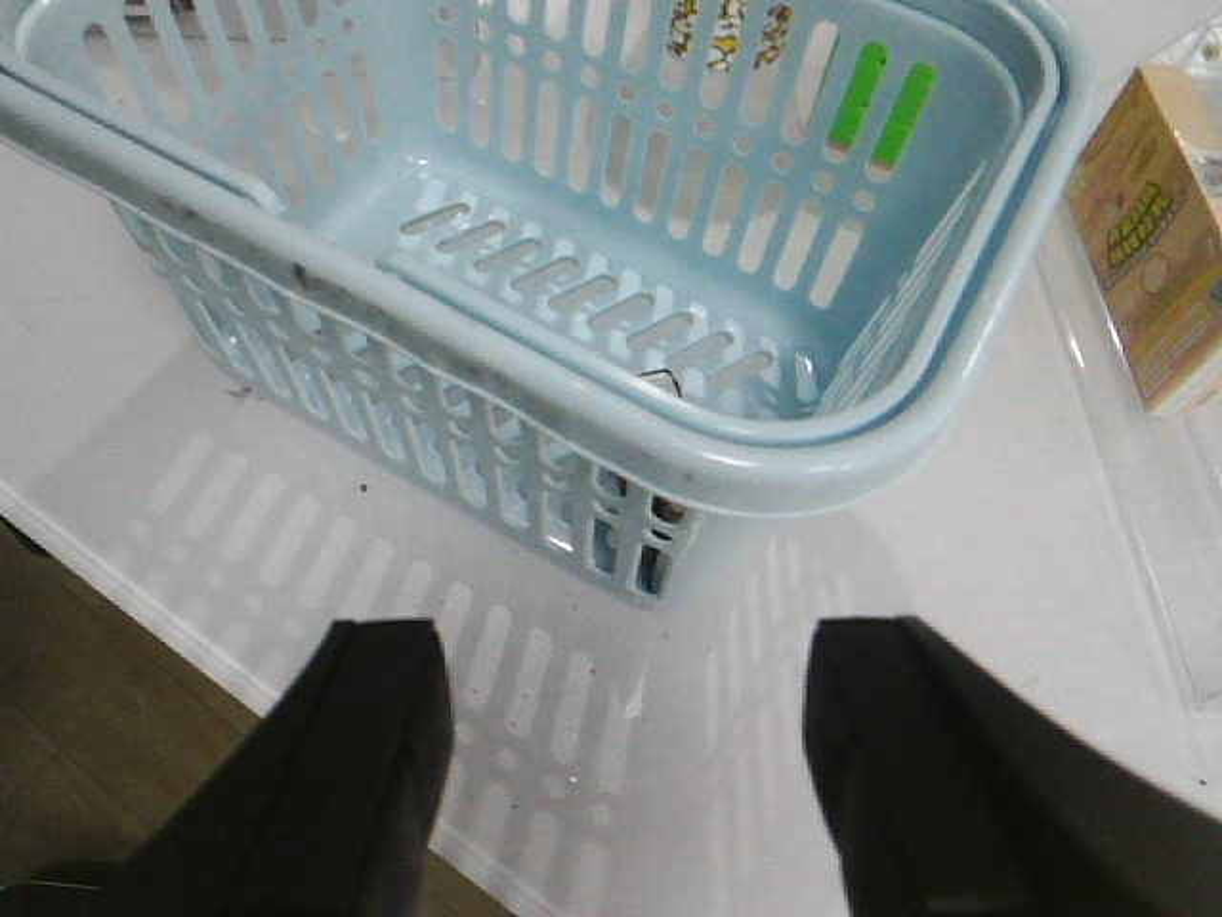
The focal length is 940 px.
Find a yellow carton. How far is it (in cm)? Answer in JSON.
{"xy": [1148, 218], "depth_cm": 45.1}
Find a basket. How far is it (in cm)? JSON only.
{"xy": [634, 272], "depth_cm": 46.9}
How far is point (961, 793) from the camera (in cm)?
8.3
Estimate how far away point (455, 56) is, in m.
0.447
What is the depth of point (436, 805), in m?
0.107
